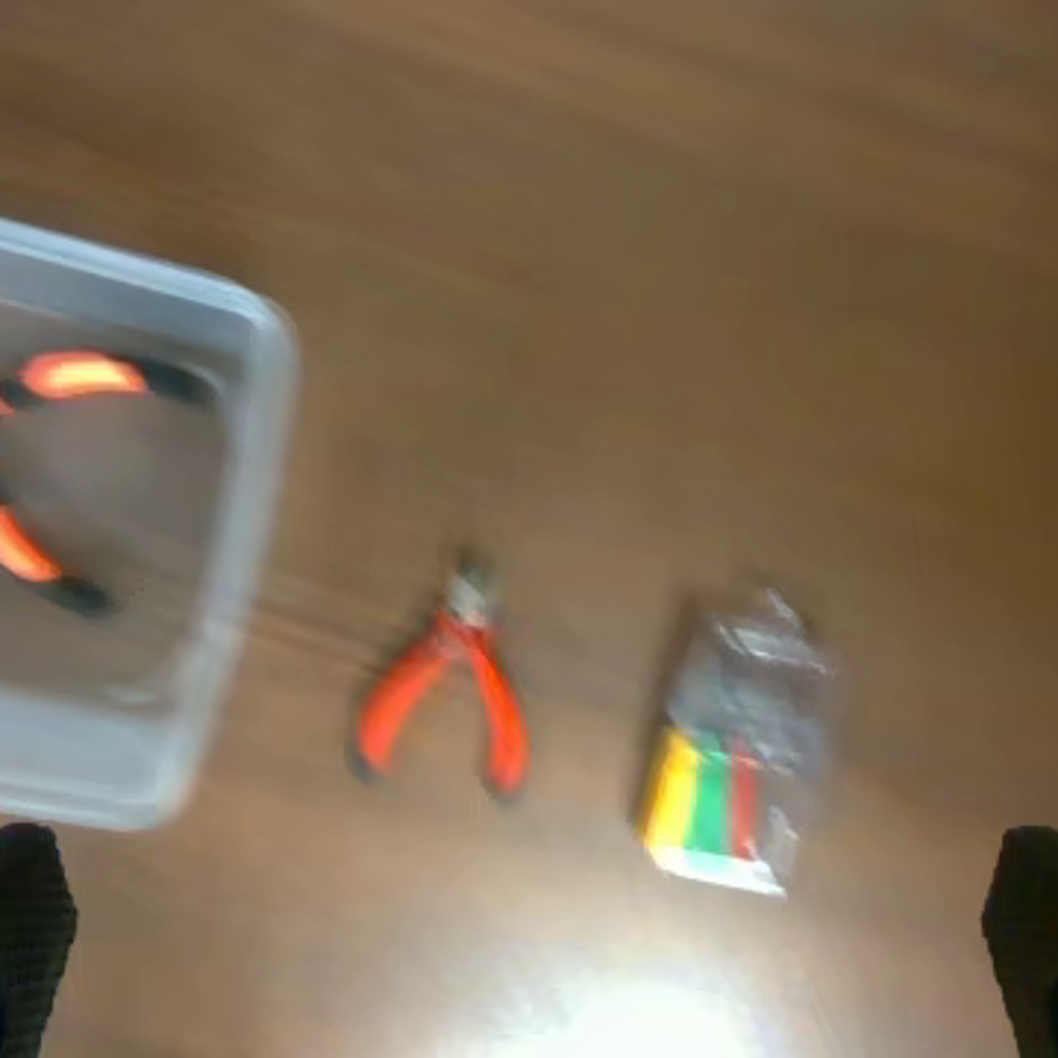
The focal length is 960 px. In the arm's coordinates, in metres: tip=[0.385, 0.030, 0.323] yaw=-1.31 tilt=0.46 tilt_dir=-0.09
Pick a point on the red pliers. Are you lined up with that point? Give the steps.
Red pliers: pixel (462, 618)
Spot straight below the gripper: (398, 607)
Offset right in the image ≈ 0.029 m
Offset up in the image ≈ -0.005 m
Image right, in the arm's axes = (cos(yaw), sin(yaw)) = (cos(-1.31), sin(-1.31)) = (0.258, -0.966)
Image up, in the arm's axes = (-sin(yaw), cos(yaw)) = (0.966, 0.258)
Move = offset right × image right + offset up × image up = 0.029 × (0.258, -0.966) + (-0.005) × (0.966, 0.258) = (0.003, -0.029) m
Goal = tip + move = (0.385, 0.030) + (0.003, -0.029) = (0.388, 0.001) m
Length of the move = √(0.003² + (-0.029)²) = 0.029 m
Lined up (within 0.02 m)? 0.029 ≥ 0.02, so no
